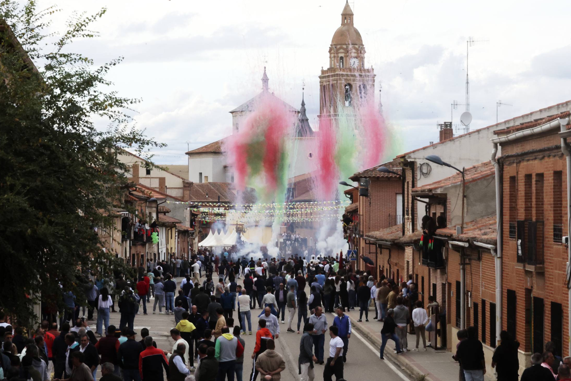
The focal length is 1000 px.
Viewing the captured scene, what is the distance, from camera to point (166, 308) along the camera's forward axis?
35569mm

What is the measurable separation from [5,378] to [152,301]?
96.4ft

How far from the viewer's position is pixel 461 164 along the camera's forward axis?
39.6 metres

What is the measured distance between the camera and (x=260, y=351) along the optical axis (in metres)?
18.6

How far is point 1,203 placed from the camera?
15513mm

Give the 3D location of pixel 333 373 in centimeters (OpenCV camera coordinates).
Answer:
(83, 315, 1727)

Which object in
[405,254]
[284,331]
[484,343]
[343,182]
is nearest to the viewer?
[484,343]

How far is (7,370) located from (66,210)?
382 centimetres

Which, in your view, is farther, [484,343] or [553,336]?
[484,343]

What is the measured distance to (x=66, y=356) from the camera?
16.4 meters

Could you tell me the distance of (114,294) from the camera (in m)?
18.7

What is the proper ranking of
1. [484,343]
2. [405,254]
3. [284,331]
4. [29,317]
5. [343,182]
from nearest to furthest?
[29,317], [484,343], [284,331], [405,254], [343,182]

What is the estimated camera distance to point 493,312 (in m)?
23.4

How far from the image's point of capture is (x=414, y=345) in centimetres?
2856

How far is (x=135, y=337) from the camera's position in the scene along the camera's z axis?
59.9 feet

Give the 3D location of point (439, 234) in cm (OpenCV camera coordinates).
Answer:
(433, 124, 2804)

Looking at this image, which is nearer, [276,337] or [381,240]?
[276,337]

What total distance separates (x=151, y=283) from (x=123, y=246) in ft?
25.9

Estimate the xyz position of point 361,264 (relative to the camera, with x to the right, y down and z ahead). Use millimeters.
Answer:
(4611, 4492, 60688)

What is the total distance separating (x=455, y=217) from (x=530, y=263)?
10773 millimetres

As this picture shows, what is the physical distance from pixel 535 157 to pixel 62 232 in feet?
31.7

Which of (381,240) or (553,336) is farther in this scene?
(381,240)

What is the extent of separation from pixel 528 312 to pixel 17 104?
431 inches
